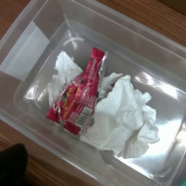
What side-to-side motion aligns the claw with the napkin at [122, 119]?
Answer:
The left/right gap between the gripper fingers and the napkin at [122, 119] measures 2.4 cm right.
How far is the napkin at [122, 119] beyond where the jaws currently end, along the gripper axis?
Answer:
The fingertips would come level with the napkin at [122, 119] after a forward move of 15.0 cm.
